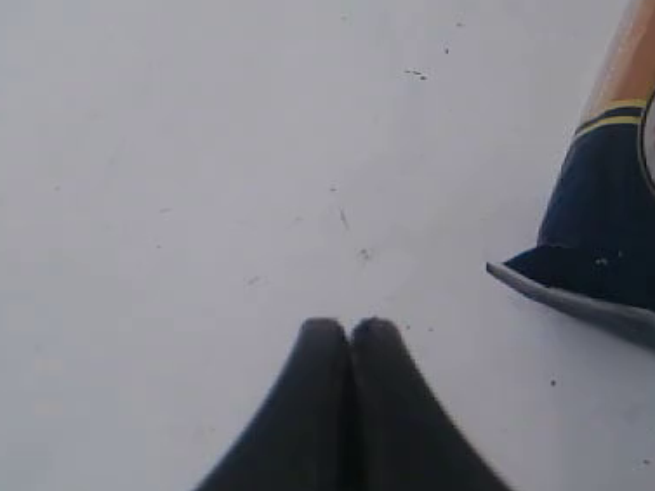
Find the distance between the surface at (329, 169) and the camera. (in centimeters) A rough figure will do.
29 centimeters.
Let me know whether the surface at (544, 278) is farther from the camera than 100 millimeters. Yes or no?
Yes.
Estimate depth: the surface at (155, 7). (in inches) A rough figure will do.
14 inches.
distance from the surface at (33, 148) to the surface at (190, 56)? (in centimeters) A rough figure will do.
7 centimeters.
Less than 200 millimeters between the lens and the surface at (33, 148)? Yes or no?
No.
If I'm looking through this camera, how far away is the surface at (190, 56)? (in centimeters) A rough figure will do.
34 centimeters.
